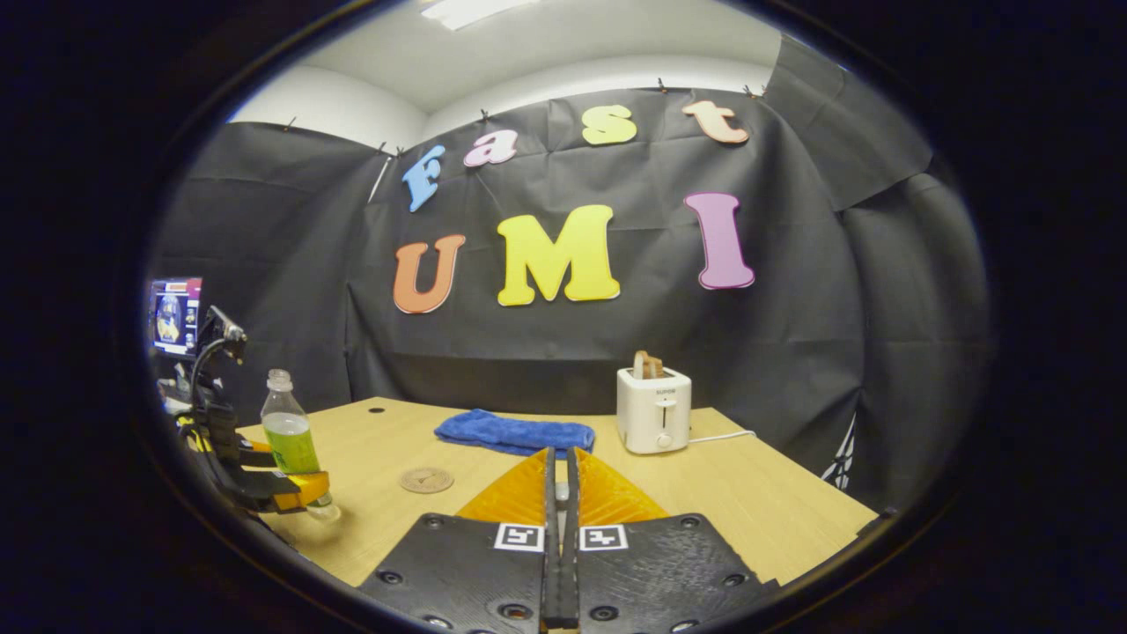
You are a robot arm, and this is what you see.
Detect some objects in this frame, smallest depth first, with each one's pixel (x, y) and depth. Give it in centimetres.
round wooden coaster: [429, 479]; 36.2 cm
white toaster: [653, 415]; 47.2 cm
blue towel: [476, 427]; 58.6 cm
pink letter: [725, 267]; 63.4 cm
yellow letter: [581, 244]; 78.5 cm
yellow letter: [605, 124]; 82.2 cm
orange letter: [406, 297]; 92.1 cm
pink letter: [497, 147]; 94.9 cm
blue letter: [418, 177]; 105.2 cm

